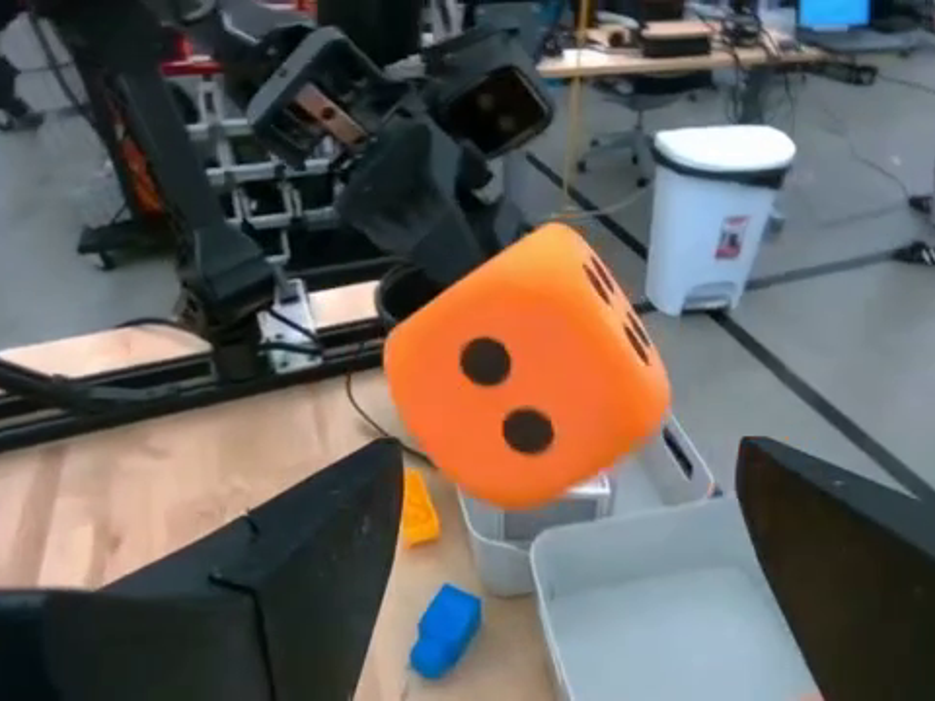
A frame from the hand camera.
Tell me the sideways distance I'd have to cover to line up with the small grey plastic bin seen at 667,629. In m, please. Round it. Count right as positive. +0.11
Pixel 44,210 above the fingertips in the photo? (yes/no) yes
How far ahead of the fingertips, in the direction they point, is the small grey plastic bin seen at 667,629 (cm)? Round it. 27
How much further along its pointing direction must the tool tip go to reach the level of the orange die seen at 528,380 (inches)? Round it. 4
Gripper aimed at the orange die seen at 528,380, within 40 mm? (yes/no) yes
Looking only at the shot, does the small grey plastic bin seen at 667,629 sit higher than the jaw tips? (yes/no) no
